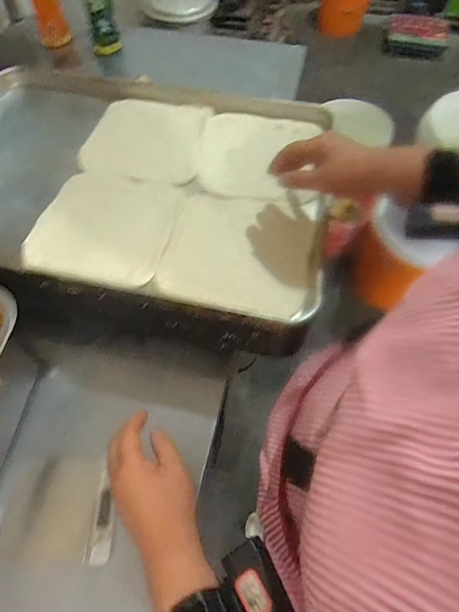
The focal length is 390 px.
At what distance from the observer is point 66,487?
0.743m

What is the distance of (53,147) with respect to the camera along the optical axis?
2.059 feet

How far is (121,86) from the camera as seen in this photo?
0.648 m

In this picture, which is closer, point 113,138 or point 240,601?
point 240,601

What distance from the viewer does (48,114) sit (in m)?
0.632

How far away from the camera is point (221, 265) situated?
0.512 m

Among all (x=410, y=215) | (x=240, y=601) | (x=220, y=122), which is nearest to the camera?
(x=240, y=601)

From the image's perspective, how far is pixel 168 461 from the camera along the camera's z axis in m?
0.385

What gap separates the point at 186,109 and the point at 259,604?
651 millimetres

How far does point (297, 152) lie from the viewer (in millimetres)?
457

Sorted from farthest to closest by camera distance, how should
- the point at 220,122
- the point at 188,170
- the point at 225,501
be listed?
1. the point at 225,501
2. the point at 220,122
3. the point at 188,170

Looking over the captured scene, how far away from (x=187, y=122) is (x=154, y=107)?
0.070m

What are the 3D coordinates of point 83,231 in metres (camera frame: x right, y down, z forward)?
(-0.198, -0.102, 0.516)

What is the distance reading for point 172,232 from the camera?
1.760 feet

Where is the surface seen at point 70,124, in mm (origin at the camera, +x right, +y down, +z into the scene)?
(-270, -308, 631)

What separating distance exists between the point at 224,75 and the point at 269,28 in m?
1.079

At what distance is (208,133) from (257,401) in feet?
3.019

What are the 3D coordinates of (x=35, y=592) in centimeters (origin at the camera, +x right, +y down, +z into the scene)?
(-32.8, 47.7, 67.8)

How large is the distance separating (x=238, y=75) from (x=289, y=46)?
155 mm

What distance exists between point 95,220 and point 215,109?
0.973 ft

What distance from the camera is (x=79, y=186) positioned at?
0.550 meters

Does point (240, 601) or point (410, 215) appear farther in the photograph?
point (410, 215)

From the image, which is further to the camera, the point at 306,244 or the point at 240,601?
the point at 306,244
